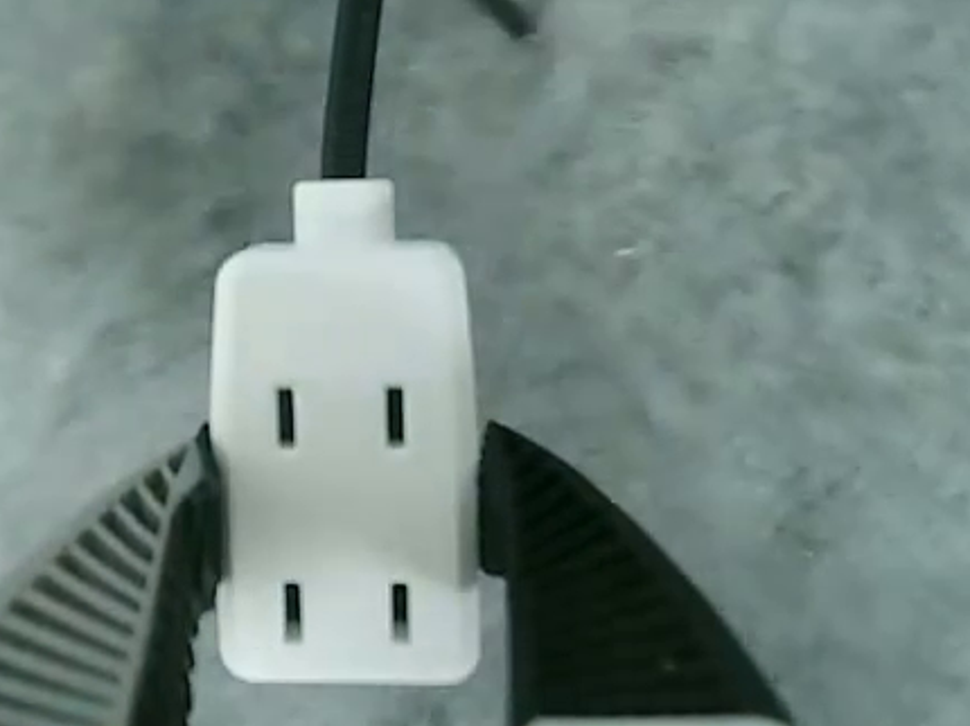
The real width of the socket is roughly 1.2 in.
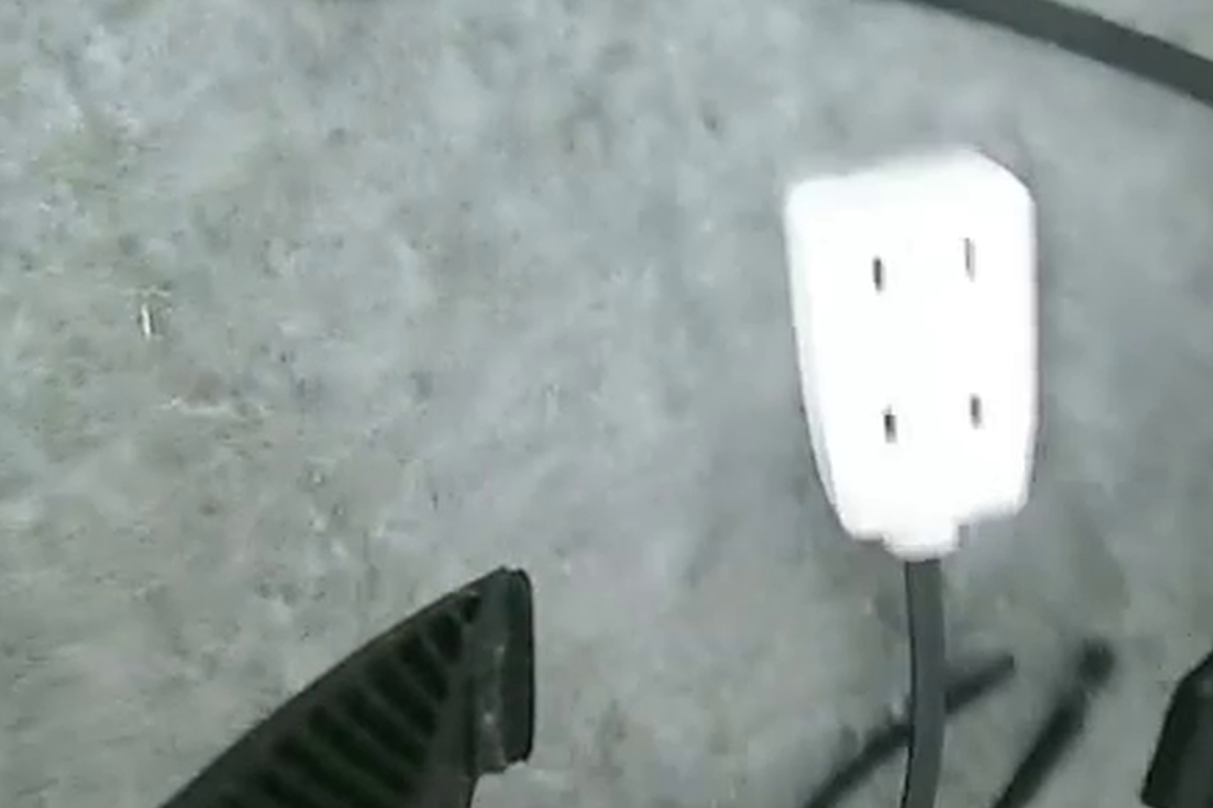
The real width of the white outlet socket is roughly 1.4 in.
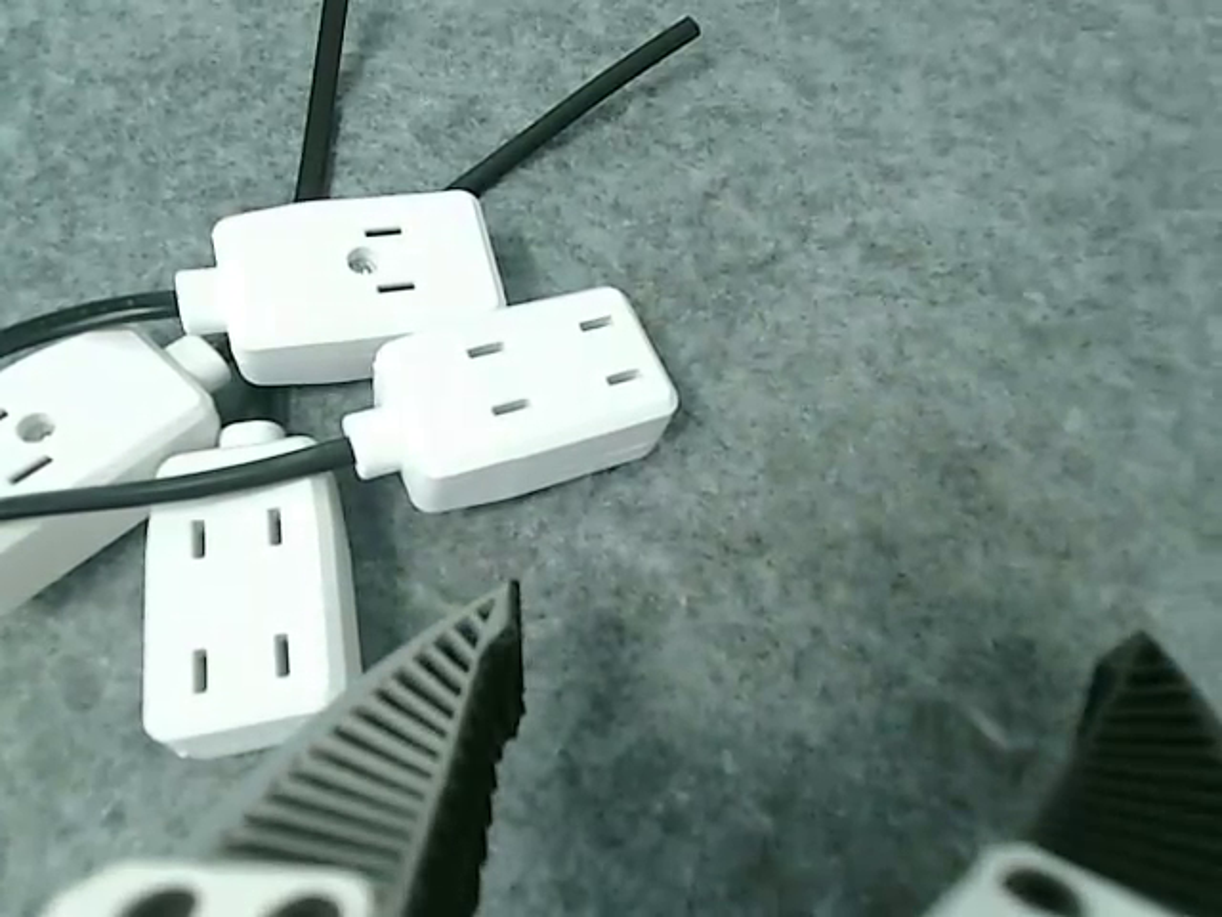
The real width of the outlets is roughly 1.3 in.
